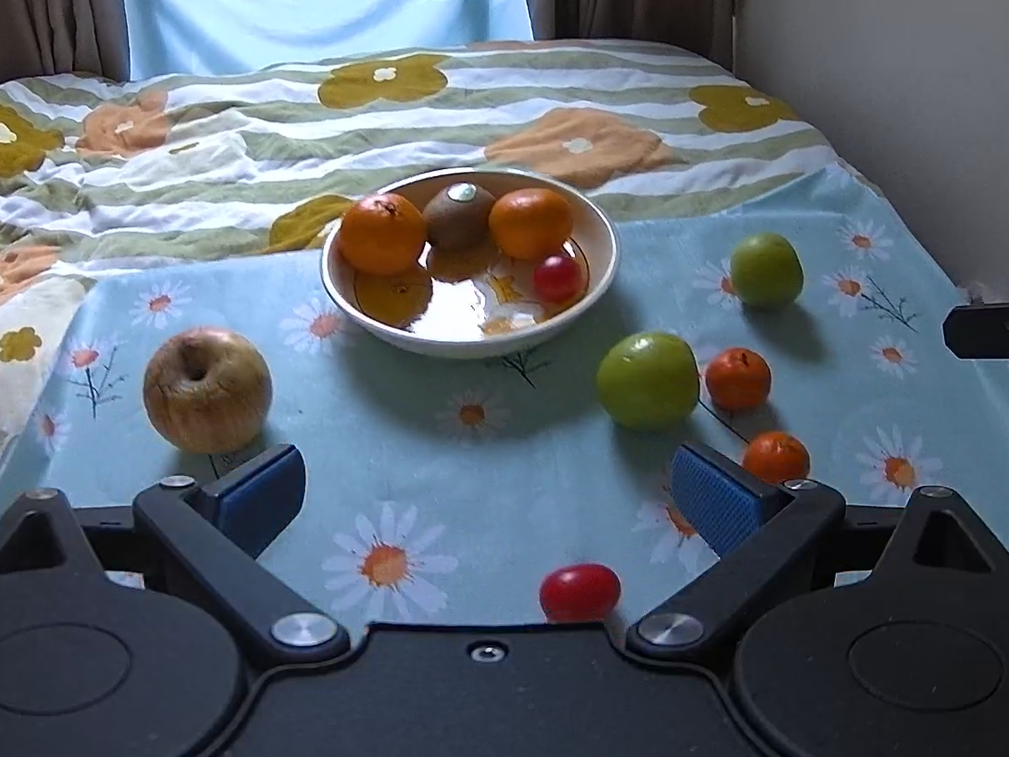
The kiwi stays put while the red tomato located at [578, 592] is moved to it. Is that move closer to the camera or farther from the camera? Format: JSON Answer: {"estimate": "farther"}
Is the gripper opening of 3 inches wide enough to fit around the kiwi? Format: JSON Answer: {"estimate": true}
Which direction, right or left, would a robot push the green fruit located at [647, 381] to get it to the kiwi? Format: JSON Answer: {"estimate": "left"}
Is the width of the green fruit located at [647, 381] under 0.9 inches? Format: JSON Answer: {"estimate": false}
